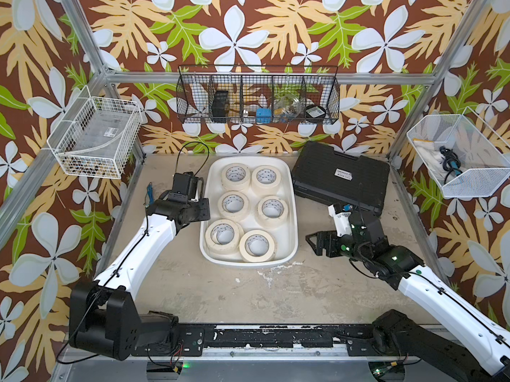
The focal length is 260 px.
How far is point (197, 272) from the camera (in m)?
0.88
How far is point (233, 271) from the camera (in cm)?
88.9
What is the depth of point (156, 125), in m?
1.15
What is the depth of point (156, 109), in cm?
109.2
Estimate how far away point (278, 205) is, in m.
1.00
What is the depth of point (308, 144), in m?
1.20
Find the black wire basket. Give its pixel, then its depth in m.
(215, 99), 1.015 m
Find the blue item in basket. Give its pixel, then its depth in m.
(264, 115), 0.969 m
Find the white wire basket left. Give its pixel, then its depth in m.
(93, 133), 0.792 m
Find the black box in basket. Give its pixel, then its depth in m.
(220, 99), 1.018 m
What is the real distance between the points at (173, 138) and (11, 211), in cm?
72.0
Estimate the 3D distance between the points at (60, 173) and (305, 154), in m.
0.88
